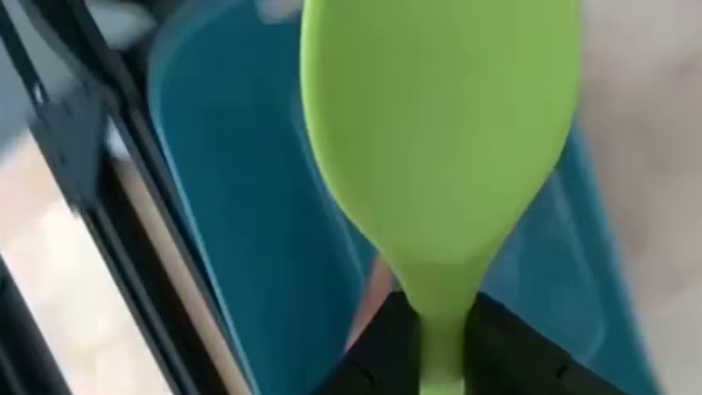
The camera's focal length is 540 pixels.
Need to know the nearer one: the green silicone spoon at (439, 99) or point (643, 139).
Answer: the green silicone spoon at (439, 99)
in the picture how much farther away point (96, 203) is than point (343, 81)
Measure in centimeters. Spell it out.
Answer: twenty-four centimetres
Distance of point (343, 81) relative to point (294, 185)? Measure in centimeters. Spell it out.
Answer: sixteen centimetres
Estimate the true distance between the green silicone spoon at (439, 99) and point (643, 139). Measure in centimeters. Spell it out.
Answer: sixteen centimetres
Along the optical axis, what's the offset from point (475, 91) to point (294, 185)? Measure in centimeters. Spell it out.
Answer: sixteen centimetres
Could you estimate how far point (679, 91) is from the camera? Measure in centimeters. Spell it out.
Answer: twenty centimetres
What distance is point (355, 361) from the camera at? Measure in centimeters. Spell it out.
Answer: seven centimetres
